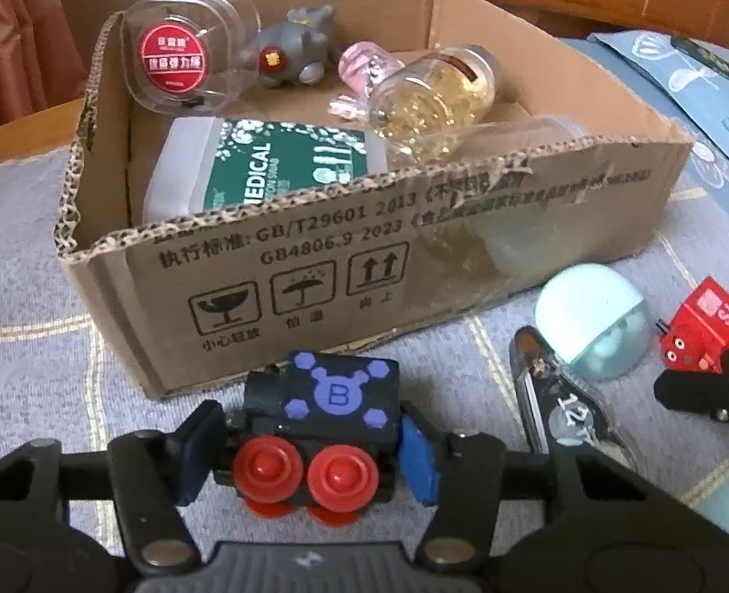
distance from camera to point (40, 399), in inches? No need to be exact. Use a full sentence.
Point (40, 399) sits 6 in from the camera.
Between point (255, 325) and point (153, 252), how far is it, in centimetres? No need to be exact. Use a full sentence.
The distance of point (153, 252) from point (255, 325) is about 5 cm.
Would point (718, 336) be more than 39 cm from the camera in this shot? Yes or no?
No
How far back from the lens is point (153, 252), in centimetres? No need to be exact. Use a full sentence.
The estimated depth of point (153, 252) from the camera is 11 cm.
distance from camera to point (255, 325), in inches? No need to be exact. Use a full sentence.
The camera is separated from point (255, 325) by 6 in.
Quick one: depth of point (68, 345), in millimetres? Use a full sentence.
From where the picture was taken, point (68, 345) is about 169 mm away.
